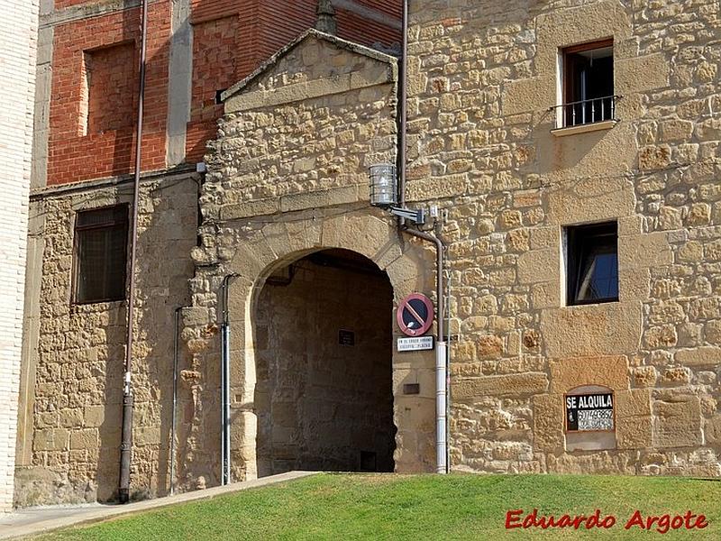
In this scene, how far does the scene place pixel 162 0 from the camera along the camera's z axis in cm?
2148

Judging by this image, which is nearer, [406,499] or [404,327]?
[406,499]

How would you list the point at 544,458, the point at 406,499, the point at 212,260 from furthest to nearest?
the point at 212,260 > the point at 544,458 > the point at 406,499

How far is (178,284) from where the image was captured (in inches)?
803

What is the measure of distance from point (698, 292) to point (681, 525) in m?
4.35

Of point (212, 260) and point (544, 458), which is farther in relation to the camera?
point (212, 260)

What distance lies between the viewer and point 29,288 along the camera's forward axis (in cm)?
2180

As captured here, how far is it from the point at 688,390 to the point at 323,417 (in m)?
6.36

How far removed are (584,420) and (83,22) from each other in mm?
10318

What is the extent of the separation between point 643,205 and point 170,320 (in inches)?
277

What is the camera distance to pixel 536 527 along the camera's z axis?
1277cm

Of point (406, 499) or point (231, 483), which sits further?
point (231, 483)

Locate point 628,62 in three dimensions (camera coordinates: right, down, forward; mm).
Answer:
(3073, -2381, 16875)

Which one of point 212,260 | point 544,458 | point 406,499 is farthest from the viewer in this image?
point 212,260

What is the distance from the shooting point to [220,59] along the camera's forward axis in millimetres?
20812

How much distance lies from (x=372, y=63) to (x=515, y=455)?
5340mm

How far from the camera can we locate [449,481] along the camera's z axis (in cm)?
1485

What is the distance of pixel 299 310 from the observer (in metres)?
20.6

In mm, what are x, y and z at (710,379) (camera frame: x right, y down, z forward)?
(3768, 1169, 15844)

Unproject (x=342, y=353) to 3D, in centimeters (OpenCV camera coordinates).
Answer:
(-26, 121, 2139)

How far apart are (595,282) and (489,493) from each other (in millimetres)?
3938

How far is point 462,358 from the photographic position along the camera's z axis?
17547 mm

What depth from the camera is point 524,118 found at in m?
17.5
